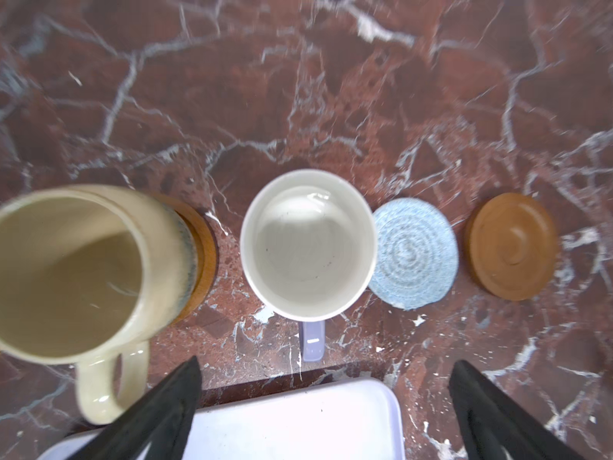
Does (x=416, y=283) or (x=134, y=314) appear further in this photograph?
(x=416, y=283)

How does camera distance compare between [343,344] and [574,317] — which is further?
[574,317]

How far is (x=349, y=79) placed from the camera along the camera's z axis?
26.6 cm

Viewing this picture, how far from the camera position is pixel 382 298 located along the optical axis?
25.3cm

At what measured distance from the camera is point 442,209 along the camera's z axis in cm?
27.0

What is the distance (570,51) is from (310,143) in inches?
13.71

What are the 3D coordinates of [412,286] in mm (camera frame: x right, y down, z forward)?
(108, 54, 256)

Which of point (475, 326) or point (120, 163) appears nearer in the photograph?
point (120, 163)

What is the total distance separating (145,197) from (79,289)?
0.082 meters

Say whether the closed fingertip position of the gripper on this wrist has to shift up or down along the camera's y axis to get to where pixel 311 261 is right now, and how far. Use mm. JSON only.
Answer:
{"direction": "up", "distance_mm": 22}

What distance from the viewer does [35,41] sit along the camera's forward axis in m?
0.240

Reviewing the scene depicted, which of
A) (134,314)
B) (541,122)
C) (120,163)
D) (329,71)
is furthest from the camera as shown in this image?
(541,122)

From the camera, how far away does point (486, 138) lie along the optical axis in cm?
27.9

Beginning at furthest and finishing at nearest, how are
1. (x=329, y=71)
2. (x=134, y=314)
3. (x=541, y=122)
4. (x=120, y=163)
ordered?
1. (x=541, y=122)
2. (x=329, y=71)
3. (x=120, y=163)
4. (x=134, y=314)

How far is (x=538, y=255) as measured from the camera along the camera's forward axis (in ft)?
0.881

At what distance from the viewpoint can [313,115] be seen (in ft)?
0.855

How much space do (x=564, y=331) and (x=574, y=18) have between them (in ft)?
1.184

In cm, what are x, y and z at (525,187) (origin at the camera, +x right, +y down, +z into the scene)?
(25.5, -4.6, 28.1)

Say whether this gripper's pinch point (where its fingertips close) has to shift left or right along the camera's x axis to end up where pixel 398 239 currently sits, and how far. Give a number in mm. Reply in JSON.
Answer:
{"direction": "right", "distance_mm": 87}

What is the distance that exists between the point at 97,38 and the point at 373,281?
0.329 metres

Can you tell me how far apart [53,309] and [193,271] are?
78mm

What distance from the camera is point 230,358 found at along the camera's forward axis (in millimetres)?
243

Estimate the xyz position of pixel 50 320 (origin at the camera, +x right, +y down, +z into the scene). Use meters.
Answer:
(-0.149, 0.049, 0.161)

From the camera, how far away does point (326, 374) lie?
0.250 meters

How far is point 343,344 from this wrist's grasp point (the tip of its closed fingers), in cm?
17.0

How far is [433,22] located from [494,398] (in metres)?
0.348

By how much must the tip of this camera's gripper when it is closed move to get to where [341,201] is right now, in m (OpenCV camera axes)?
(0.019, -0.069, 0.089)
